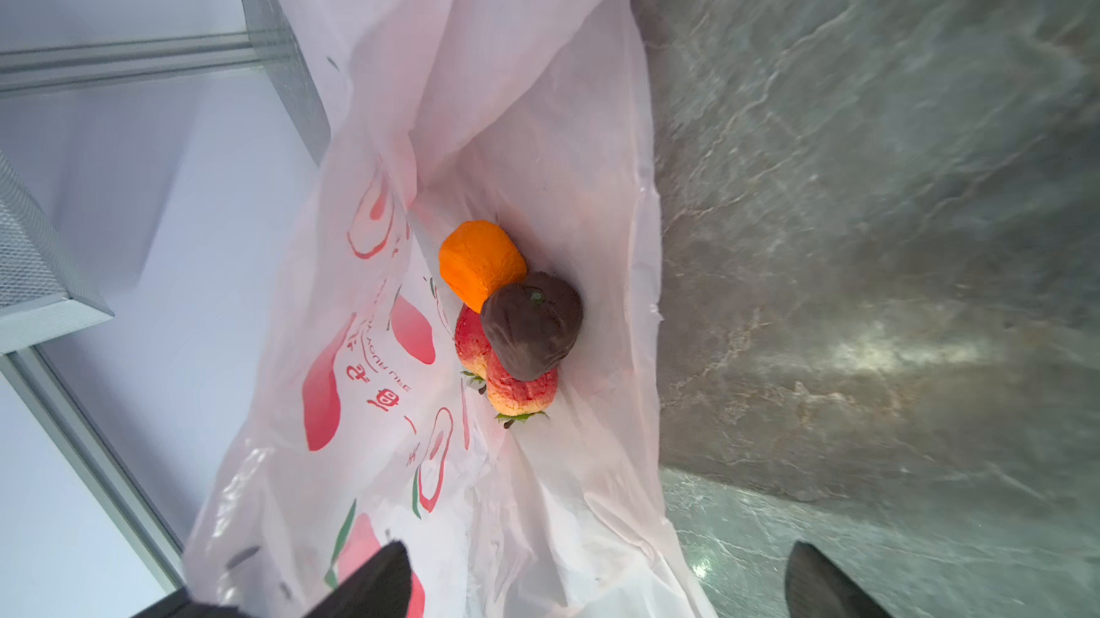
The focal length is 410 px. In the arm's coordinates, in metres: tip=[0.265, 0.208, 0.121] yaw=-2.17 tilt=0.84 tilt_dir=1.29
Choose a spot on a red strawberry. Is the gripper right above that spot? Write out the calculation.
Red strawberry: pixel (517, 391)
Where the gripper would land: (807, 336)
Offset right in the picture ≈ -0.136 m
Offset up in the picture ≈ -0.101 m
Picture right, in the arm's axes = (cos(yaw), sin(yaw)) = (cos(-2.17), sin(-2.17)) = (-0.564, -0.826)
Picture up, in the arm's axes = (-sin(yaw), cos(yaw)) = (0.826, -0.564)
Move = offset right × picture right + offset up × picture up = -0.136 × (-0.564, -0.826) + (-0.101) × (0.826, -0.564) = (-0.007, 0.169) m
Goal = tip + move = (0.265, 0.208) + (-0.007, 0.169) = (0.258, 0.377) m
Distance to move = √((-0.007)² + 0.169²) = 0.169 m
Lined up (within 0.02 m)? 0.169 ≥ 0.02, so no
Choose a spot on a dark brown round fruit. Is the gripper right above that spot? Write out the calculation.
Dark brown round fruit: pixel (530, 326)
Where the gripper would land: (807, 336)
Offset right in the picture ≈ -0.125 m
Offset up in the picture ≈ -0.049 m, after correcting for the viewing angle (in raw pixels, the point is above the landing spot)
Picture right, in the arm's axes = (cos(yaw), sin(yaw)) = (cos(-2.17), sin(-2.17)) = (-0.564, -0.826)
Picture up, in the arm's axes = (-sin(yaw), cos(yaw)) = (0.826, -0.564)
Move = offset right × picture right + offset up × picture up = -0.125 × (-0.564, -0.826) + (-0.049) × (0.826, -0.564) = (0.030, 0.131) m
Goal = tip + move = (0.265, 0.208) + (0.030, 0.131) = (0.295, 0.339) m
Distance to move = √(0.030² + 0.131²) = 0.134 m
Lined up (within 0.02 m)? 0.134 ≥ 0.02, so no
